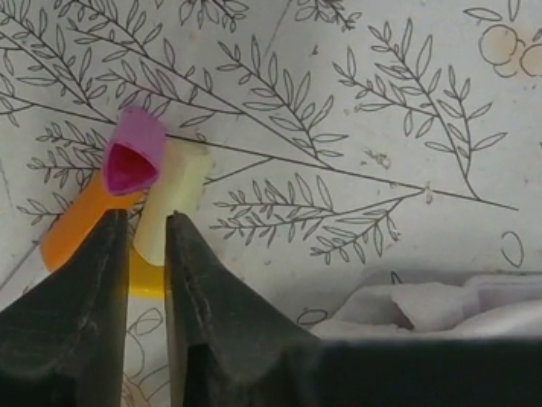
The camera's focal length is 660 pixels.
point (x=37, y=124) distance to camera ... 16.0 cm
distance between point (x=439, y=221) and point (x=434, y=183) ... 1.1 cm
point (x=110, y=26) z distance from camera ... 15.3 cm
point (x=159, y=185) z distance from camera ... 16.6 cm
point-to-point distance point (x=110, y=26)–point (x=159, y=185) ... 4.1 cm
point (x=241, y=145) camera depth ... 16.9 cm
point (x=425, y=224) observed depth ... 18.2 cm
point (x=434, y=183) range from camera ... 17.8 cm
